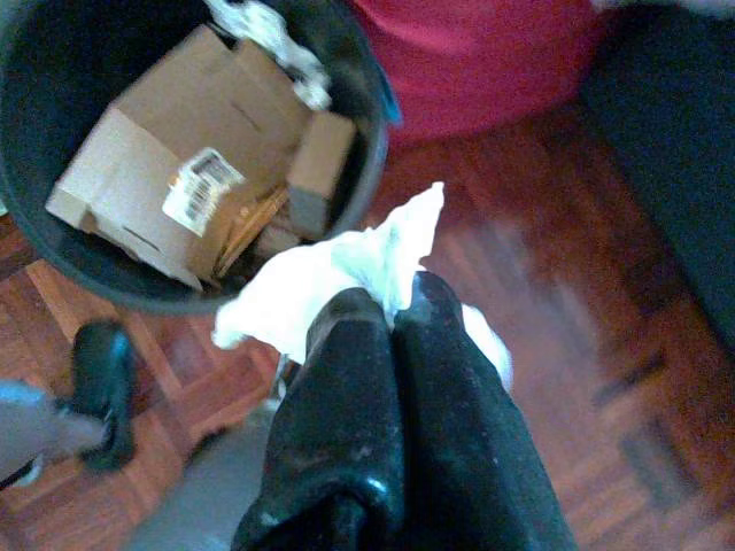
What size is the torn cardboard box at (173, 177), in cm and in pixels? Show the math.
Actual size ~ 21.9 cm
Endpoints: (121, 247), (265, 55)
Apparent size = sqrt((265 - 121)**2 + (247 - 55)**2) = 240 px
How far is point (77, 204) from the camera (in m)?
0.393
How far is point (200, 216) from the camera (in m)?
0.498
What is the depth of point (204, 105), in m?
0.454
